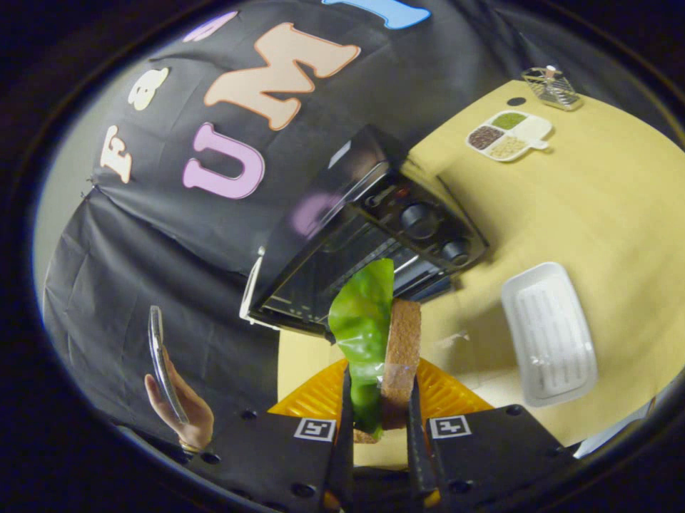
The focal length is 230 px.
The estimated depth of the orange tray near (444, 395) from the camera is 7.9cm.
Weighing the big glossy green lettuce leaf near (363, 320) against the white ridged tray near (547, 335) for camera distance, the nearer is the big glossy green lettuce leaf.
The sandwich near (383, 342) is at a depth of 10.4cm.
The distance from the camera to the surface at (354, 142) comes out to 30.8cm.
